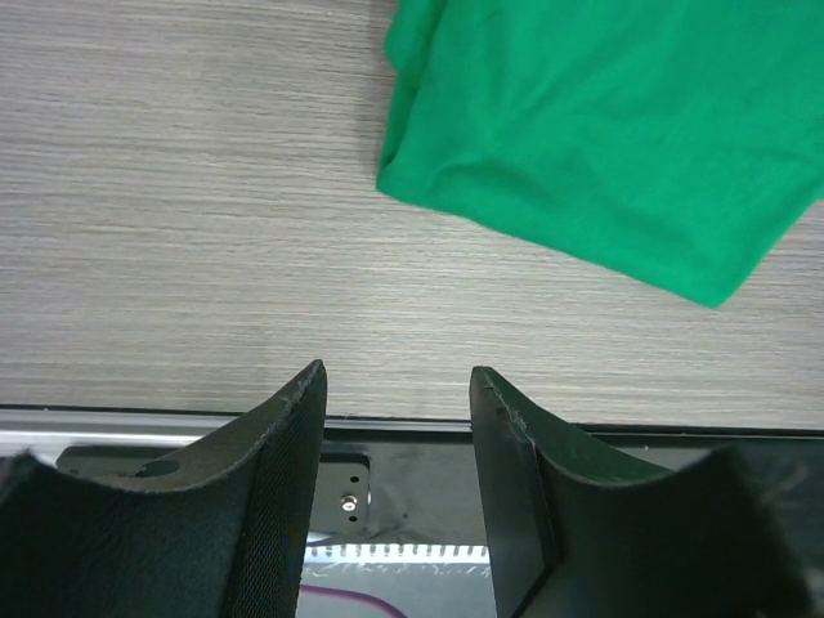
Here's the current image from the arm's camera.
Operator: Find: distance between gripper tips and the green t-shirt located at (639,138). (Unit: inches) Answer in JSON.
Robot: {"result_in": 7.0}
